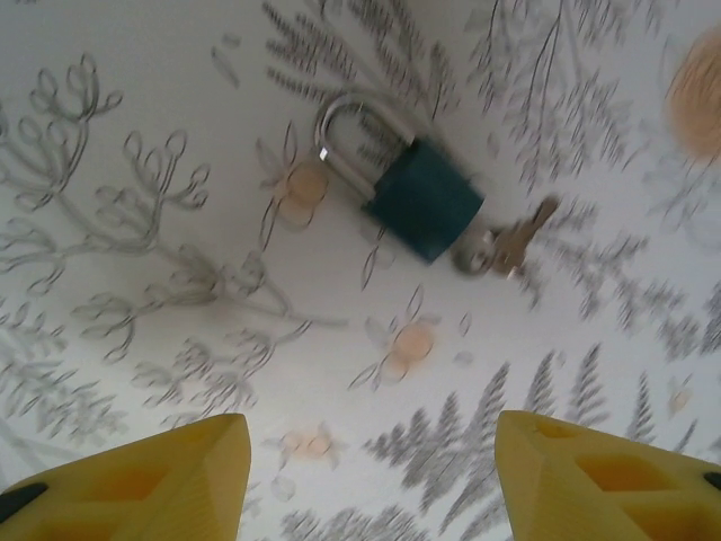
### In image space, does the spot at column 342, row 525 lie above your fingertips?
no

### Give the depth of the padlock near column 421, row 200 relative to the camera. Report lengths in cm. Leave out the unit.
11.6

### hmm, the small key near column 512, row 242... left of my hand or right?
right

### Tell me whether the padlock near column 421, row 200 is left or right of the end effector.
right

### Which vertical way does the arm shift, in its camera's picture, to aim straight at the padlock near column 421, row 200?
up

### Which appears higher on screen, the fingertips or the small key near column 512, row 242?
the small key near column 512, row 242

